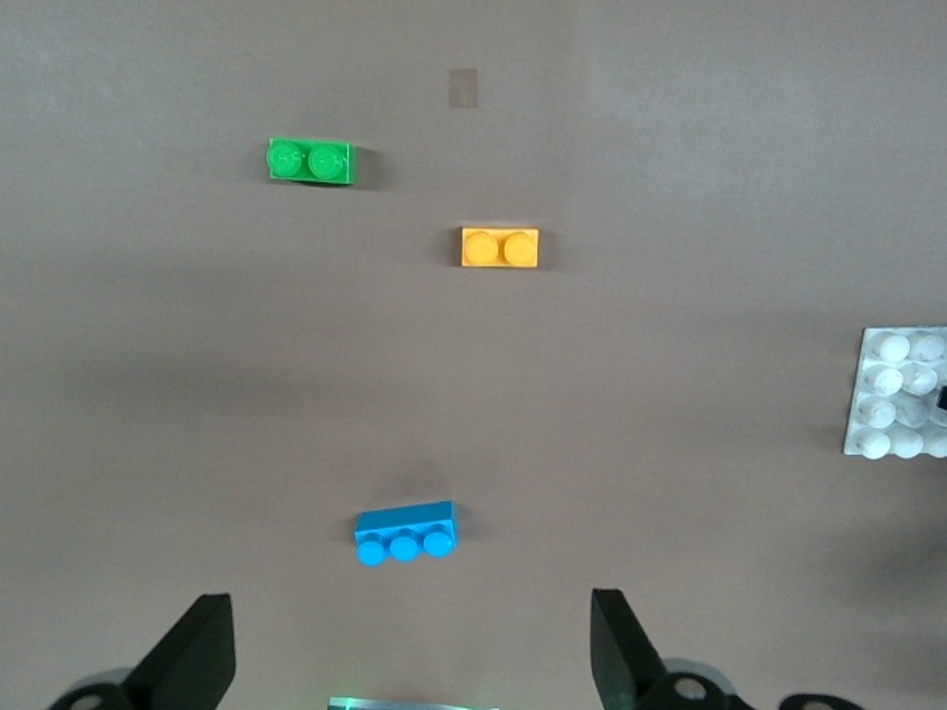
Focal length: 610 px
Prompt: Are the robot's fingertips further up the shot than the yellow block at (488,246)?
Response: Nope.

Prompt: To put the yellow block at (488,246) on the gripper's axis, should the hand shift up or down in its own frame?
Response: Up.

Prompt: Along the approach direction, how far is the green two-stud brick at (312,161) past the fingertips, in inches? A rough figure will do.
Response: 12 in.

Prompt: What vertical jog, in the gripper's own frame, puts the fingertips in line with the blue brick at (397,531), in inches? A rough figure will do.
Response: 5 in down.

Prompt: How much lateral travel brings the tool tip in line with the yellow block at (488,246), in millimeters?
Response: 38 mm right.

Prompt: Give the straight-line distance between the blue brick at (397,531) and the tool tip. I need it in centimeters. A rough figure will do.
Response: 43 cm.

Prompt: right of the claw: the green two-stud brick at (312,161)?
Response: Nope.

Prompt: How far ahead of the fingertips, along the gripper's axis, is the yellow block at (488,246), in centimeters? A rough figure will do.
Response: 34 cm.

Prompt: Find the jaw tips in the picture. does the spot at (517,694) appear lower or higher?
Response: Lower.

